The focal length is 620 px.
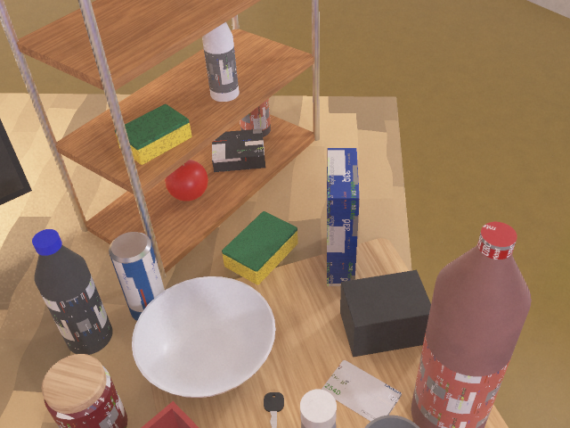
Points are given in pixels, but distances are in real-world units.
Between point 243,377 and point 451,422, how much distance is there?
0.821 ft

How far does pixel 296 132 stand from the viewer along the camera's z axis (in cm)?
114.3

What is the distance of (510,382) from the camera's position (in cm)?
178.8

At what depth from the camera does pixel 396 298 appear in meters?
0.790

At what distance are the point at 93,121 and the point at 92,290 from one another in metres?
0.272

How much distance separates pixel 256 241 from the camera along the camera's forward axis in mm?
915

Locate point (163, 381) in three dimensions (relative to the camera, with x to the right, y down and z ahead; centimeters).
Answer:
(-14.9, 20.5, 76.8)

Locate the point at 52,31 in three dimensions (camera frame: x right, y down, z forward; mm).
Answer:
(-292, -229, 786)

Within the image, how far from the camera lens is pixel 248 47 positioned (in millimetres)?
1053

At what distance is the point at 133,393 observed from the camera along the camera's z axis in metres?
0.789

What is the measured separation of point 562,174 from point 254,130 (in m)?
1.732

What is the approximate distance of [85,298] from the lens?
76.9cm

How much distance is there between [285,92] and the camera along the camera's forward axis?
2.899 meters

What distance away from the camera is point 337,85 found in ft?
9.593

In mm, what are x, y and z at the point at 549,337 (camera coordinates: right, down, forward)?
(805, 376, 1889)

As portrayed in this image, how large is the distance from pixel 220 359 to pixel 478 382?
13.32 inches
